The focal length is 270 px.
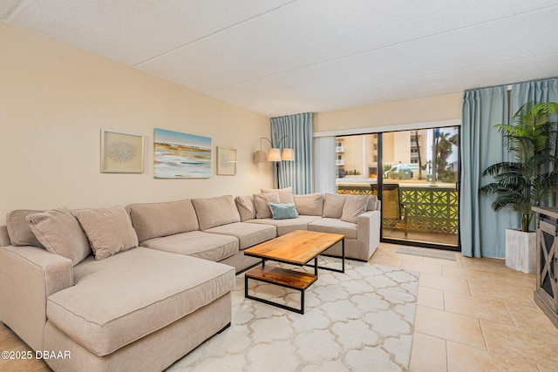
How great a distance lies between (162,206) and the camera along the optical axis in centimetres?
305

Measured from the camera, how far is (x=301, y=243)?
9.00 ft

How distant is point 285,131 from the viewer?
17.4ft

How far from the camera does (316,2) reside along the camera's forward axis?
1896 mm

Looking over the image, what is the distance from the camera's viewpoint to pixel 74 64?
2.53m

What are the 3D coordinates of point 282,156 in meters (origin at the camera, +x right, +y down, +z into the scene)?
(0.06, -0.55, 5.02)

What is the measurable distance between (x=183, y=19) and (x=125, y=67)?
127cm

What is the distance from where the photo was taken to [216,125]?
4.18 metres

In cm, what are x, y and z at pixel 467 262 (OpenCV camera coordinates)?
(248, 101, 353)

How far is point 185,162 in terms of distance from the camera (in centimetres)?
366

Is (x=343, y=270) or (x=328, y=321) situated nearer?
(x=328, y=321)

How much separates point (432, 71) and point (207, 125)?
119 inches

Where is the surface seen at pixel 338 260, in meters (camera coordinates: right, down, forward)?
(0.79, 0.99, 3.56)

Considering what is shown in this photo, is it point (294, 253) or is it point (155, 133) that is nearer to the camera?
point (294, 253)

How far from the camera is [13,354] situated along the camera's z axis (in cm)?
170

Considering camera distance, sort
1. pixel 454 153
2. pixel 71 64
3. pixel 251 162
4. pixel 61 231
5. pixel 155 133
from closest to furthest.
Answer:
pixel 61 231, pixel 71 64, pixel 155 133, pixel 454 153, pixel 251 162

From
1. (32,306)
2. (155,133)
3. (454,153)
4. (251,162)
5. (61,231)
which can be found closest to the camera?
(32,306)

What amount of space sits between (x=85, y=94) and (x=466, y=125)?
466 cm

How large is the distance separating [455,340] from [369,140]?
348 centimetres

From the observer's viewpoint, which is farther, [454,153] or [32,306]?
[454,153]

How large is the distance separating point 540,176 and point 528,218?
1.69ft

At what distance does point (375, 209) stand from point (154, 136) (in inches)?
128

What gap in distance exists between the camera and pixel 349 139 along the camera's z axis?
16.4 feet
